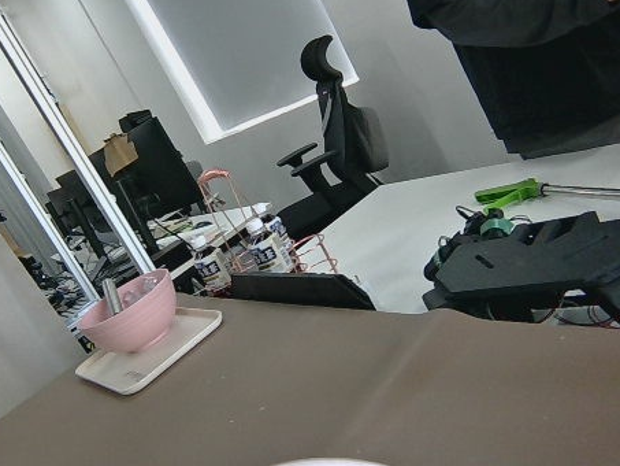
how far away is point 598,318 from the camera in this shot
In cm, please. Digits only.
71.3

Figure out whether point 281,310 or point 449,289 is nearer the camera.
point 449,289

Not the pixel distance, the real one: how far is point 598,318 from point 526,298 in cm? Digits only.
7.9

Point 526,298 vs point 544,432, which is nearer the lens?
point 544,432

How far off is point 539,188 from whoever took this picture in cm? Digits only.
118.2

So how far away from us is point 299,395 in this picture in cm? Digits only.
75.5

What's the 3D distance point 299,395 to point 544,432 in cm? Digits only.
31.1

how far away is point 449,289 from point 539,188
In cm, please. Digits only.
50.9

